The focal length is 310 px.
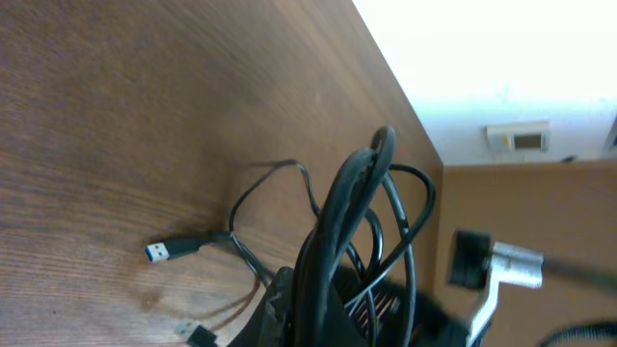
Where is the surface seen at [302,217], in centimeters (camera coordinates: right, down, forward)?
(-0.8, 5.1, 37.1)

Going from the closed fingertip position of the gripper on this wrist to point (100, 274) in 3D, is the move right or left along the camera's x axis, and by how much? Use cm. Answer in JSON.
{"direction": "left", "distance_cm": 13.1}

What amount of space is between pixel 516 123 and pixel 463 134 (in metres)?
0.120

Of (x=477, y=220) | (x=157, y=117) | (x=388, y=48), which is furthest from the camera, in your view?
(x=477, y=220)

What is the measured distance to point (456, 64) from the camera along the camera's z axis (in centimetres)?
57.2

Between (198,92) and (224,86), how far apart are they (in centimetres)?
2.9

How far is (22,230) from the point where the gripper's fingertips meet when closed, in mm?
169

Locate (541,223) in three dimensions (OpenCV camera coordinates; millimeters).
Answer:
(597, 126, 797)

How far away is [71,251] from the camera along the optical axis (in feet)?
0.605

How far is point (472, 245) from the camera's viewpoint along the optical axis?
0.228 m

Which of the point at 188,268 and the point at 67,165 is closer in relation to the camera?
the point at 67,165

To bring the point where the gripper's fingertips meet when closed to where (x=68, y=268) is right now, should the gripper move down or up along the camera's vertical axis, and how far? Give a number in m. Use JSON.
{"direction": "down", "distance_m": 0.022}

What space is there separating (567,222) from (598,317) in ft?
0.705

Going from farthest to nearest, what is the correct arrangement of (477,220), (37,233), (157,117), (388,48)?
(477,220) → (388,48) → (157,117) → (37,233)

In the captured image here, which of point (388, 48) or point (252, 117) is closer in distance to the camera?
point (252, 117)

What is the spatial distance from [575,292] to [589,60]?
1.707 ft

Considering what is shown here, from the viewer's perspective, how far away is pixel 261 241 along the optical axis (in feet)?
1.035

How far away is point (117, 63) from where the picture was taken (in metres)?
0.205

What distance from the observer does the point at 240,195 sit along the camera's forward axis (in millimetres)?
293

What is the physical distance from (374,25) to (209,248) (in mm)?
450

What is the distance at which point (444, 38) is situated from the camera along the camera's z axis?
1.715ft

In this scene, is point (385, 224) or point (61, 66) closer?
point (61, 66)

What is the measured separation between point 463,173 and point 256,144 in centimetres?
83.1

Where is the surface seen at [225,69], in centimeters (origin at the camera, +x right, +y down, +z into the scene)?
(-7.5, -9.3, 27.9)

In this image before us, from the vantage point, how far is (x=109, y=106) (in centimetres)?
20.1

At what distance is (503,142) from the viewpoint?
0.776 metres

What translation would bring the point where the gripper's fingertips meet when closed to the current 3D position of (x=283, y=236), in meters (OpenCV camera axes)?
(-0.027, 0.035, 0.248)
